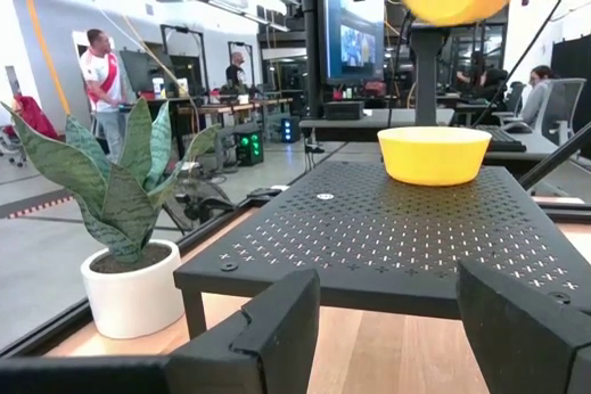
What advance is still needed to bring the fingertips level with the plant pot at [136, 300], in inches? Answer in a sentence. Along the gripper's pointing direction, the plant pot at [136, 300] lies ahead of the fingertips by 8.7 in.
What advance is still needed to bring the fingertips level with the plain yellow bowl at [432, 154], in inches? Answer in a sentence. Along the gripper's pointing direction, the plain yellow bowl at [432, 154] lies ahead of the fingertips by 10.4 in.
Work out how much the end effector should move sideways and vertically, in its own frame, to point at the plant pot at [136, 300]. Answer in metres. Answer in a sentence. Aligning the claw with the plant pot at [136, 300] in the gripper's own frame takes 0.229 m left and 0.159 m down.
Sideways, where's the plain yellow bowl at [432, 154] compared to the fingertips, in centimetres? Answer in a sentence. The lateral move that lines the hand up with the plain yellow bowl at [432, 154] is 7.0 cm right.
